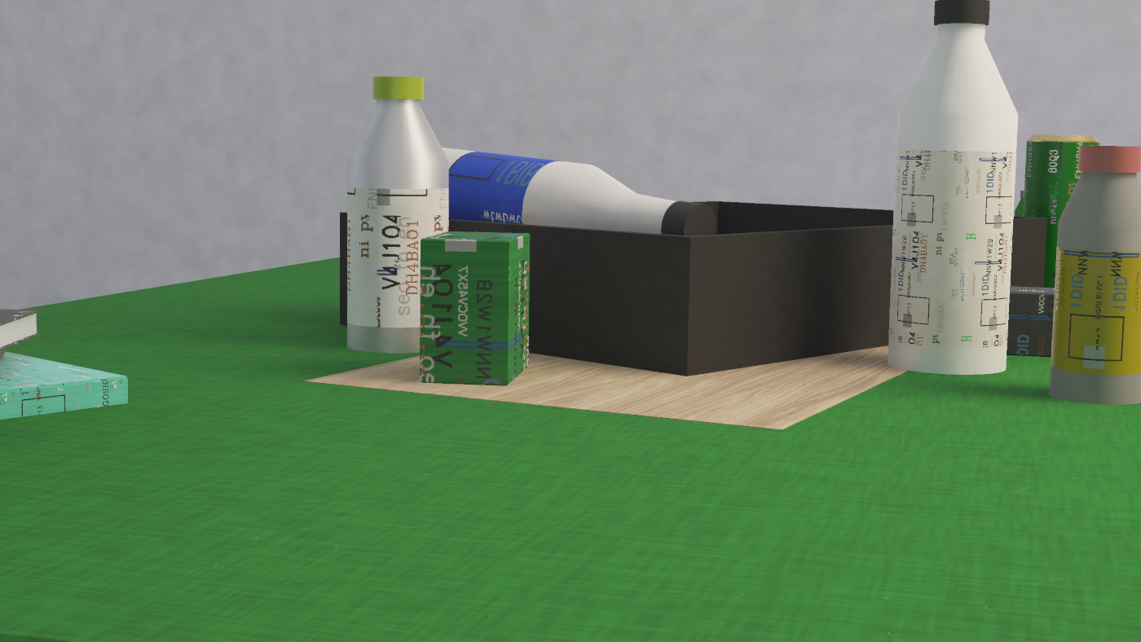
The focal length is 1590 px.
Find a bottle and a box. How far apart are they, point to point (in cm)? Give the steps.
Bottle: pixel (953, 205), depth ~ 87.2 cm
Box: pixel (474, 307), depth ~ 81.3 cm
Difference across the image ~ 26.4 cm
Depth difference = 87.2 - 81.3 = 5.9 cm
Distance = sqrt(difference across the image**2 + depth difference**2) = sqrt(26.4**2 + 5.9**2) = 27.1 cm
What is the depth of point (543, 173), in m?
0.98
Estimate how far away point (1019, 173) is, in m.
3.19
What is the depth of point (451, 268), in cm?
81.3
